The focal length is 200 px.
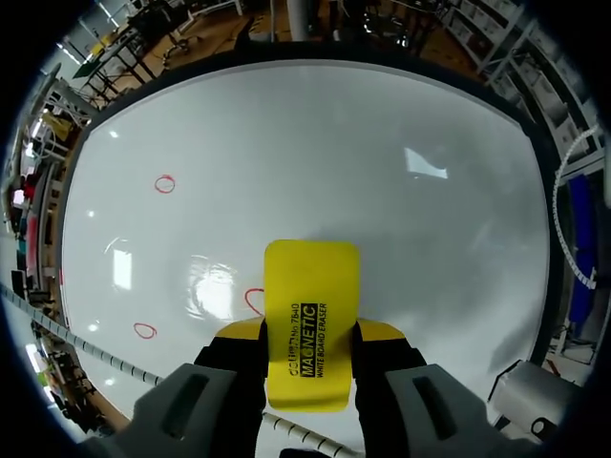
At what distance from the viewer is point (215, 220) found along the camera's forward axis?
0.152m

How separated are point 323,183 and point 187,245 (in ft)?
0.411

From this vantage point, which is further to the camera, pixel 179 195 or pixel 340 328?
pixel 179 195

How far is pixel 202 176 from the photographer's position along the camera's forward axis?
0.157 metres

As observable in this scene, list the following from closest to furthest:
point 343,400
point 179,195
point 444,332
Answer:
point 343,400 → point 444,332 → point 179,195

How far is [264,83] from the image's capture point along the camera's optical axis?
166 mm

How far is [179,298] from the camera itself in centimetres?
14.6

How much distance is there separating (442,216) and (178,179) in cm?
24.2

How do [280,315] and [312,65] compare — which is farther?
[312,65]

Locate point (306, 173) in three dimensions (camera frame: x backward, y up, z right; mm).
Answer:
(-152, 47, -3)

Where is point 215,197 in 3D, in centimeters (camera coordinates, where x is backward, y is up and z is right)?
(-15.4, 3.0, -8.0)

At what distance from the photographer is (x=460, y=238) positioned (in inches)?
5.56

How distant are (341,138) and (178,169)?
157 mm

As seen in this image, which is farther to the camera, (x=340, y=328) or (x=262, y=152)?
(x=262, y=152)

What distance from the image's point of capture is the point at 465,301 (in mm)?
135

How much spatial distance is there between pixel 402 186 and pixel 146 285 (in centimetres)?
25.6

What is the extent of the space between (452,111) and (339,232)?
0.646 ft

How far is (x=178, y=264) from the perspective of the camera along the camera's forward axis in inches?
5.87

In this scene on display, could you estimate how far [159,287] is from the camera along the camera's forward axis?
14.7 centimetres

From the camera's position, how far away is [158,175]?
0.161 metres

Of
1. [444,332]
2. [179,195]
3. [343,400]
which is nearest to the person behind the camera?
[343,400]

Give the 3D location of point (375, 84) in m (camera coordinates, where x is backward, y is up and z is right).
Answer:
(-0.160, 0.156, 0.068)

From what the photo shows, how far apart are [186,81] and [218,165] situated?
0.175m
